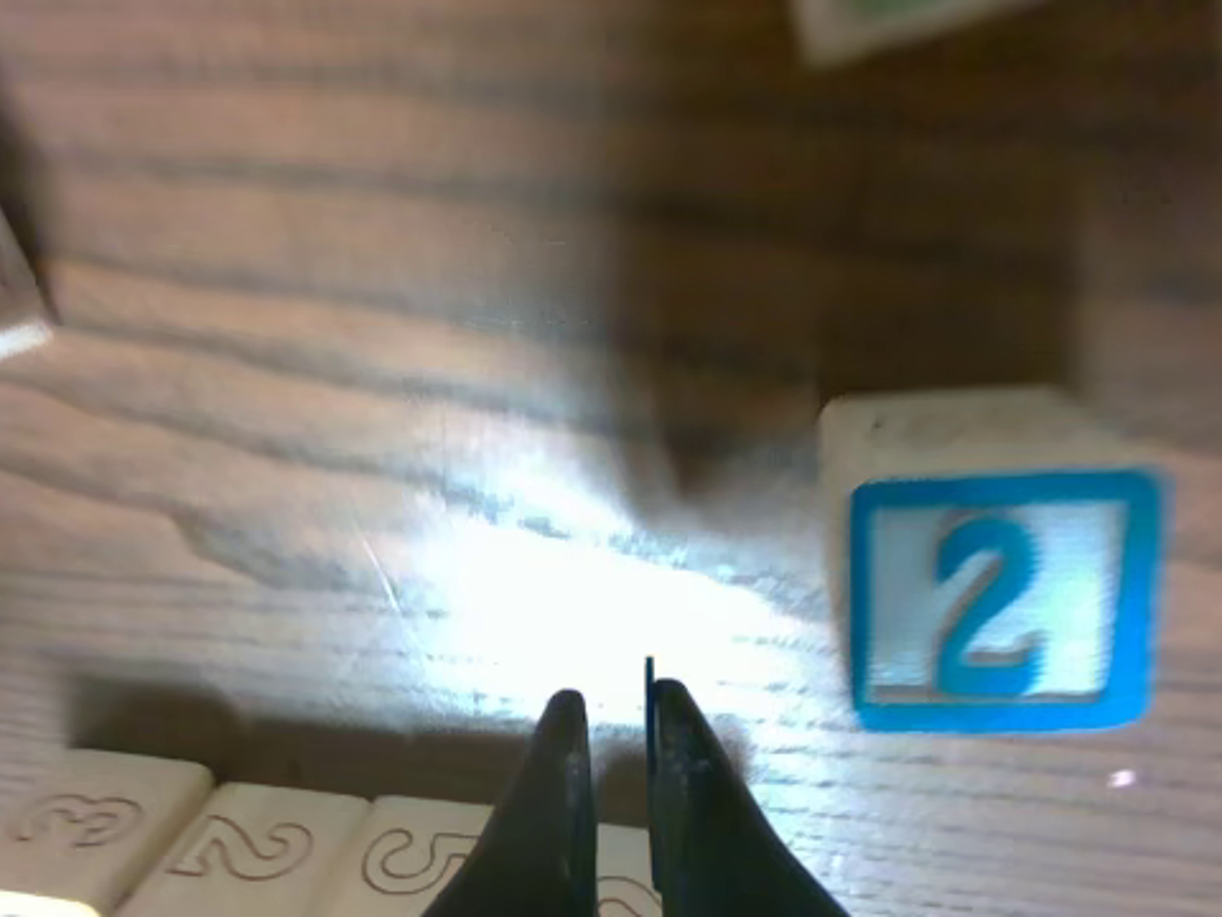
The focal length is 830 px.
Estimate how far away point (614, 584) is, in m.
0.122
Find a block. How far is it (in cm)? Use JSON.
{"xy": [994, 497], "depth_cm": 7.9}
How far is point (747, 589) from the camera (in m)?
0.119
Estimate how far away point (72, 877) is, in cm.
12.2
